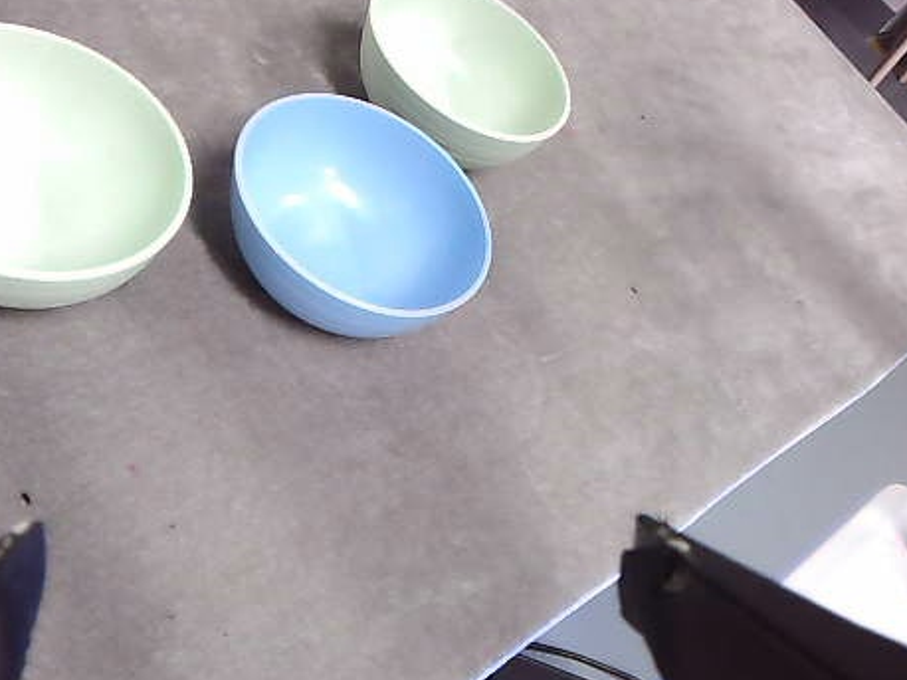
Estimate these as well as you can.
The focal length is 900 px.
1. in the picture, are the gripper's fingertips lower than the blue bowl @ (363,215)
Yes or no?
Yes
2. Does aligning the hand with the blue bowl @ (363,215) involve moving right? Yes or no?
Yes
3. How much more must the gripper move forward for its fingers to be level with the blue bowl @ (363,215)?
0.377 metres
